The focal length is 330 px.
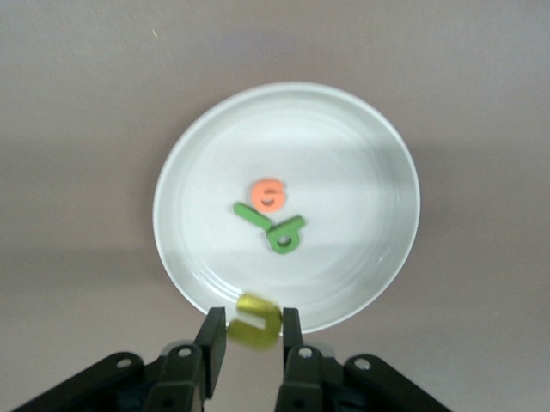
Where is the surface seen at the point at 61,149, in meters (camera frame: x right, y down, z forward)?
(-0.154, -0.041, 0.236)

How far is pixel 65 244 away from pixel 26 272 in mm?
42

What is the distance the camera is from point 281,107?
0.230 metres

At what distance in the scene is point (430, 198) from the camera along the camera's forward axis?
0.280m

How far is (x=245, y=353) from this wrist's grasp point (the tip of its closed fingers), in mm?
169

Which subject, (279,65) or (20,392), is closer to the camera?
(279,65)

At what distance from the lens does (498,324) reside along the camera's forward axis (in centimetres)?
33.4

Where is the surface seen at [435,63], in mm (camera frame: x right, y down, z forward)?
(117, -106, 244)

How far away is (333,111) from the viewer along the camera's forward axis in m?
0.233

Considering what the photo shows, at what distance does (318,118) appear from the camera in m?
0.237

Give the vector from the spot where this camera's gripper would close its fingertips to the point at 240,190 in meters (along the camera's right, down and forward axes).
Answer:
(-0.017, -0.073, 0.090)

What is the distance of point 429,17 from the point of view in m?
0.233

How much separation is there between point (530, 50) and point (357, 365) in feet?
0.905

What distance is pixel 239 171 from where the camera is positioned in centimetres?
24.9

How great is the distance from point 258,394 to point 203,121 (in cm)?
27.2

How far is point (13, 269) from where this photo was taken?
262 mm

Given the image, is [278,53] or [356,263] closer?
[278,53]

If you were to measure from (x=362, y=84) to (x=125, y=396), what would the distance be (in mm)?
233

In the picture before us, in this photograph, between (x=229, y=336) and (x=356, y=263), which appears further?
(x=356, y=263)

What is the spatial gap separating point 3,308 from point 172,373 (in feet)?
0.842

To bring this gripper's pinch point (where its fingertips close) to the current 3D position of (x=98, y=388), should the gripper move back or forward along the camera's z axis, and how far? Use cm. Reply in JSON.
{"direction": "back", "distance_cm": 6.6}

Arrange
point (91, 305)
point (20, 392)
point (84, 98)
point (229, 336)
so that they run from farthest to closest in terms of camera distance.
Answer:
point (20, 392)
point (91, 305)
point (84, 98)
point (229, 336)

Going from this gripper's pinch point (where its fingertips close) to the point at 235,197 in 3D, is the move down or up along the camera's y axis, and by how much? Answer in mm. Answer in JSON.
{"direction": "up", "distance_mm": 67}

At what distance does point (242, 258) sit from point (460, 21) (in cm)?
24.1

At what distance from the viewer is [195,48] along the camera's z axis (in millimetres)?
224

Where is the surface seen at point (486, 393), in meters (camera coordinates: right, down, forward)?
(0.232, 0.206, 0.364)

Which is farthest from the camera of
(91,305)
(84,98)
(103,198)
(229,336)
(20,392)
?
(20,392)
